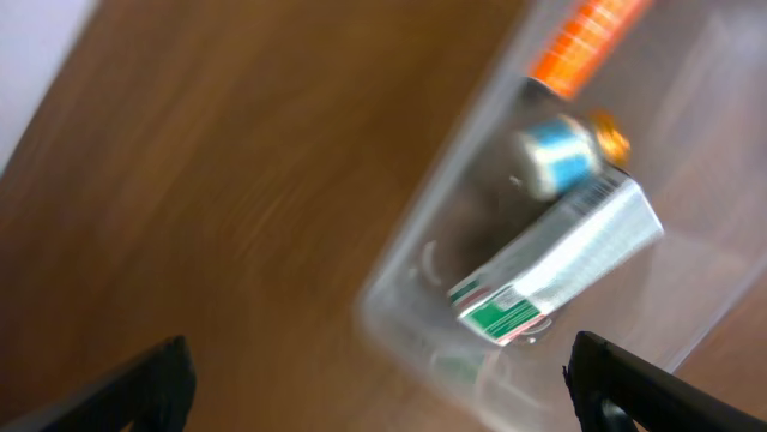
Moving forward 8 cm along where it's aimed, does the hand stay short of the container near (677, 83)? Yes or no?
yes
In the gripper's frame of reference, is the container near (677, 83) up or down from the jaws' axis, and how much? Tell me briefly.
It's 4.1 cm up.
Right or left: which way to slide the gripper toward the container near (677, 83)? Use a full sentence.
Aligning the TCP with the container near (677, 83) requires a shift to the right.
